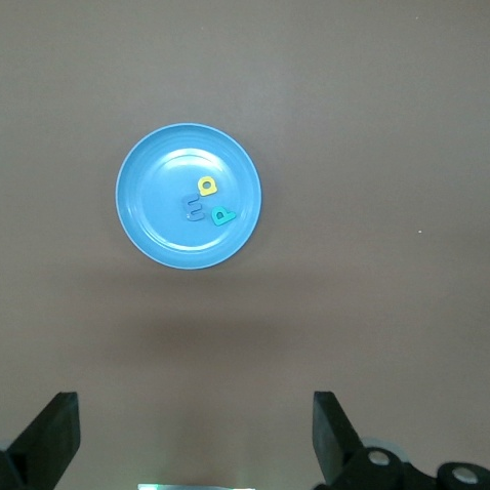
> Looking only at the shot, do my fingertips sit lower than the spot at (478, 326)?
yes
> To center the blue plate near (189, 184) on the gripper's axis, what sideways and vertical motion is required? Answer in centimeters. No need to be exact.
left by 4 centimeters and up by 12 centimeters
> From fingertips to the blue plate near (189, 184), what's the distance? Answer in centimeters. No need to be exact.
42 centimeters
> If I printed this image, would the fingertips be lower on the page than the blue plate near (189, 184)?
yes
